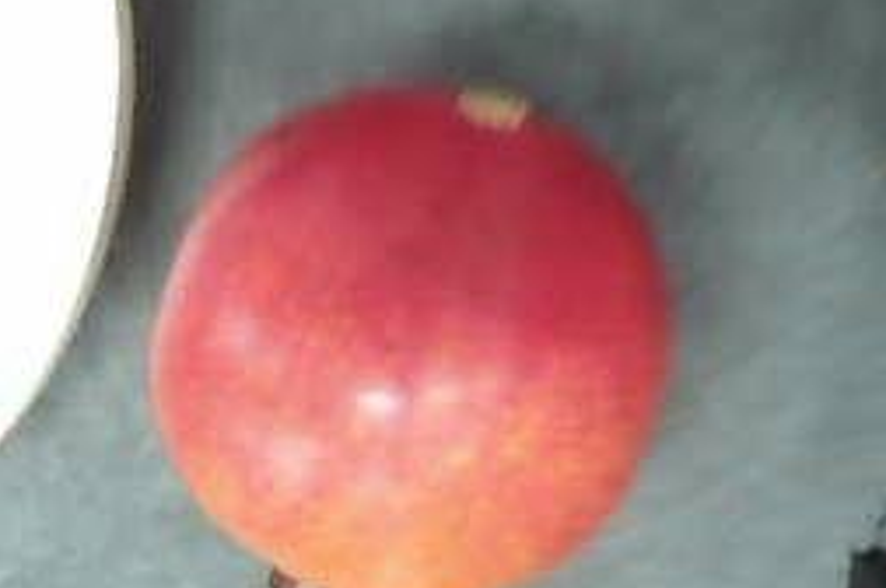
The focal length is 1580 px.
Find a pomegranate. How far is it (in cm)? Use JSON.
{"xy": [411, 355], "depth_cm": 21.1}
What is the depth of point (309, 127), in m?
0.236
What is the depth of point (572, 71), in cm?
27.6
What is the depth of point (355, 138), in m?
0.228
